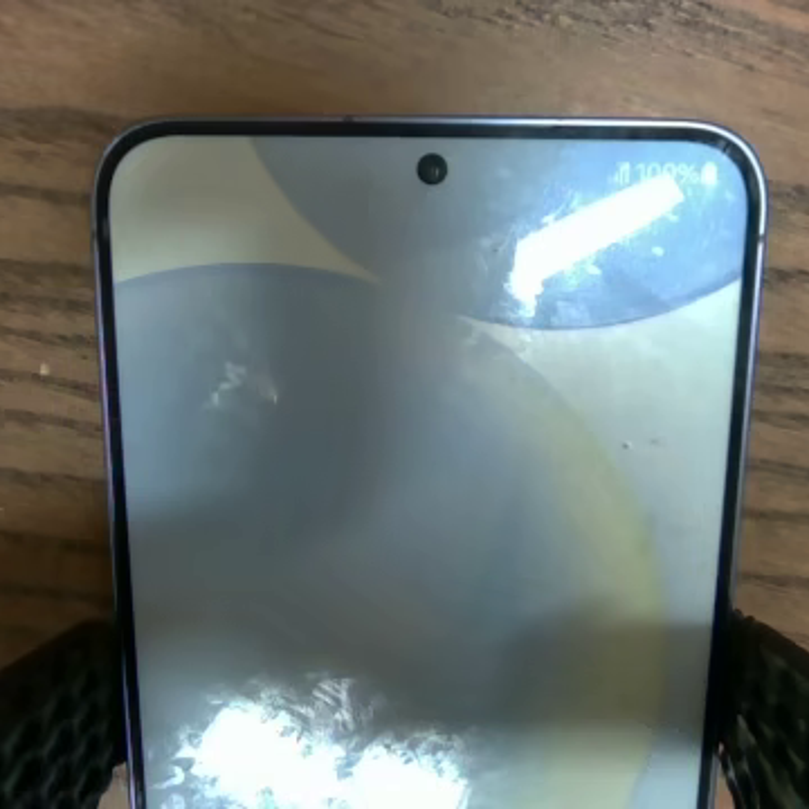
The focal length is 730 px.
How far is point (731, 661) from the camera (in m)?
0.091
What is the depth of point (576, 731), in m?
0.093
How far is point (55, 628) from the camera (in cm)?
9.6
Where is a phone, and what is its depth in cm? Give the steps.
Pixel: (428, 304)
Endpoints: (108, 464), (742, 464)
Span in the image = 742 − 108 = 634 px
Physical span ≈ 7.7 cm
Depth = focal length × physical span ÷ span in the image = 730 × 7.7 ÷ 634 = 8.9 cm
